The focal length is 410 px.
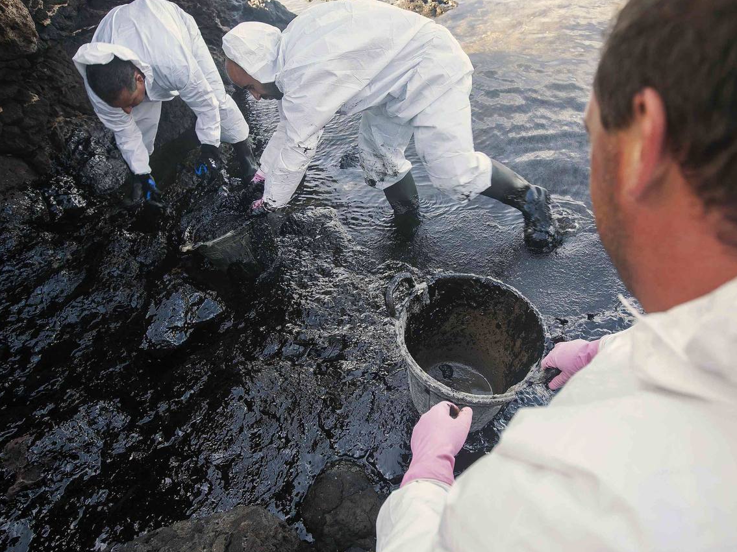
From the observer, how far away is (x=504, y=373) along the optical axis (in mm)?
2250

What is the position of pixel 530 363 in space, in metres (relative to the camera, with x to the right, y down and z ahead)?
(0.77, 0.41, 1.90)

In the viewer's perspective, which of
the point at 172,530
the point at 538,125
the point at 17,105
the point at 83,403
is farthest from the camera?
the point at 538,125

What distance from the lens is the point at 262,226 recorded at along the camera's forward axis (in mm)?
3395

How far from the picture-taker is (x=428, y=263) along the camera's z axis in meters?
3.36

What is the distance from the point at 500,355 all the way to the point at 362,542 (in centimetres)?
116

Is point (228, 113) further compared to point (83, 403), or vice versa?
point (228, 113)

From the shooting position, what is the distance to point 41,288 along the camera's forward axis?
3.26m

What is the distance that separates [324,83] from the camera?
9.25 feet

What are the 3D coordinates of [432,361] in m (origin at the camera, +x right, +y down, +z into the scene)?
(0.40, 0.53, 2.53)

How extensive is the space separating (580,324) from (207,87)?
157 inches

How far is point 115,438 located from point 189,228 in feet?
6.36

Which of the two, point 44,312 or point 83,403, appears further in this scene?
point 44,312

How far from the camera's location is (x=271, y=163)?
3.30 m

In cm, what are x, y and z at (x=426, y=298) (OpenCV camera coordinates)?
(31, 11, 212)

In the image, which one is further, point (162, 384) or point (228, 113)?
point (228, 113)

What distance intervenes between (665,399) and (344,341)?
230 centimetres

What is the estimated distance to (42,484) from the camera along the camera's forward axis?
2248 mm

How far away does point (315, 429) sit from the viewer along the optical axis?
236 centimetres

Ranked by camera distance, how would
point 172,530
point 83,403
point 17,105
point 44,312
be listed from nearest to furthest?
point 172,530
point 83,403
point 44,312
point 17,105

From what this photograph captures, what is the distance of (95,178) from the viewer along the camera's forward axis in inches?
165

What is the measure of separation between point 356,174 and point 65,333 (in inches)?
114

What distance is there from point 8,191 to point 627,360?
4.71 m
